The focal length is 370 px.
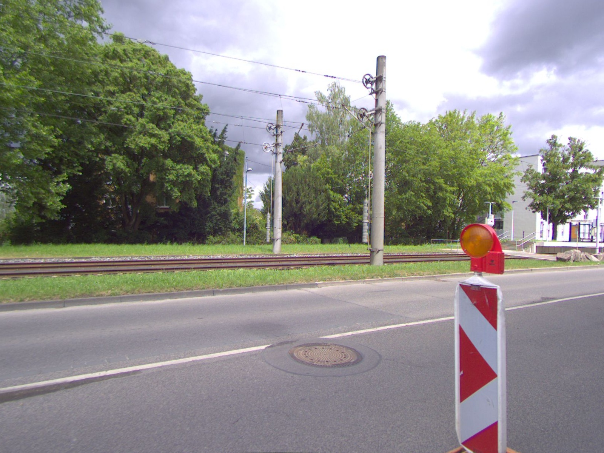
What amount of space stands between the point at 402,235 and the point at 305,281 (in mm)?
38755

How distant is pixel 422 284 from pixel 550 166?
154 feet

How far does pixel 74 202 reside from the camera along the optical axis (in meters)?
26.5

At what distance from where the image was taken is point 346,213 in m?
40.0

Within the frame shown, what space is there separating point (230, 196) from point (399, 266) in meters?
25.5

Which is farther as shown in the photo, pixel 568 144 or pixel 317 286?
pixel 568 144

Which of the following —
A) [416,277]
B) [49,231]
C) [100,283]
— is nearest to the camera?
[100,283]

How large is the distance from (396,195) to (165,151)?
24282 mm

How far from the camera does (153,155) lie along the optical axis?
24.6m

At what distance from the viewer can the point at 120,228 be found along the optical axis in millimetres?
28523

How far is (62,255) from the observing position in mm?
15689

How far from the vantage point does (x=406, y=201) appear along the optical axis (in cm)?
4590

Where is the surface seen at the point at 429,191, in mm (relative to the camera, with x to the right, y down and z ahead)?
(14846, -3864, 44465)

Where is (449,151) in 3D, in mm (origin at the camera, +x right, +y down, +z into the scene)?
(17014, -8288, 44074)

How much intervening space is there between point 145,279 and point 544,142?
55802 millimetres

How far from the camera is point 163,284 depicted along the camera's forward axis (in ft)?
26.9

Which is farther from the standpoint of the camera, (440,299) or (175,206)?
(175,206)

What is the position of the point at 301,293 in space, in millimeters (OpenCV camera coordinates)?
(-11, 1527, 8816)

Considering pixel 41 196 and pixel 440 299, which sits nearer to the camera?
pixel 440 299

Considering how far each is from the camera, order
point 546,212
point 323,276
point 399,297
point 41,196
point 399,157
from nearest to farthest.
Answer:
point 399,297
point 323,276
point 41,196
point 399,157
point 546,212

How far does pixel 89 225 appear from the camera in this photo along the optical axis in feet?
96.8

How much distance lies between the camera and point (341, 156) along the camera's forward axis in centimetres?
4308

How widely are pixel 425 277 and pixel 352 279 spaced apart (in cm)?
297
